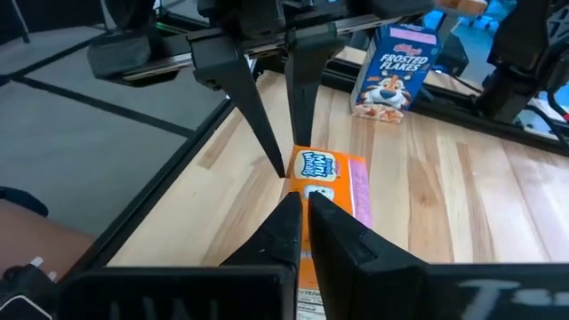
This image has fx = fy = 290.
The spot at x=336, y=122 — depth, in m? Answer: 0.399 metres.
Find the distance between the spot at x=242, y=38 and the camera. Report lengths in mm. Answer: 161 millimetres.
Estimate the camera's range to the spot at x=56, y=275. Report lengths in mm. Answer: 191 millimetres.
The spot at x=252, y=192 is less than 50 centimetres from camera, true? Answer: Yes.
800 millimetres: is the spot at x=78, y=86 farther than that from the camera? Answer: Yes.
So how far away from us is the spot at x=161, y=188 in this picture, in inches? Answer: 10.8 inches.
